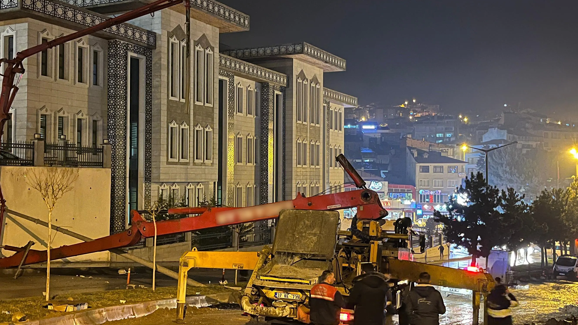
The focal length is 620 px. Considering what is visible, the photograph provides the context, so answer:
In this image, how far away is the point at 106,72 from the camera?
97.3 ft

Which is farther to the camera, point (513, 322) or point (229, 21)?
point (229, 21)

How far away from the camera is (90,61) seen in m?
28.8

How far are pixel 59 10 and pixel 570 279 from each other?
109 feet

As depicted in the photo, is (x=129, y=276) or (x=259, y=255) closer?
(x=259, y=255)

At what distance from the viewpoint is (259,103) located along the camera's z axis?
44911 mm

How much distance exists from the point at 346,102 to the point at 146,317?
48774 mm

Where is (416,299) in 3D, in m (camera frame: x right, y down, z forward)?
(1.89, 2.04, 9.40)

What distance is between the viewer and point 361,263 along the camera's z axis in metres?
12.1

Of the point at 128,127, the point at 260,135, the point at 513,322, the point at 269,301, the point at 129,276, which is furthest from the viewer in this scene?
the point at 260,135

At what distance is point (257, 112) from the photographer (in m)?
44.9

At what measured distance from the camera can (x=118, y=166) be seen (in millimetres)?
29922

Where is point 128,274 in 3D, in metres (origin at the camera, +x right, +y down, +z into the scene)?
(-4.68, 3.29, 17.83)

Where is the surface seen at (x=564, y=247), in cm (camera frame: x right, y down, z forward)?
(2273, 702, 5319)

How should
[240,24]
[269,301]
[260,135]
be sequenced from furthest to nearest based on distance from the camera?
[260,135] → [240,24] → [269,301]

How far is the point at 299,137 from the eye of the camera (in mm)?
48425

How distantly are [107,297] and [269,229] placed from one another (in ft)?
90.8

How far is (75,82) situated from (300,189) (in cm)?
2493

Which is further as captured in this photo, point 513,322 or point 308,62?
point 308,62

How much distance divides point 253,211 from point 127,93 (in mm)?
17471

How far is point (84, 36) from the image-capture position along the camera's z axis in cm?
2876

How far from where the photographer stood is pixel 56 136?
26628mm

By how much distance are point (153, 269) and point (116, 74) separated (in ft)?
51.9
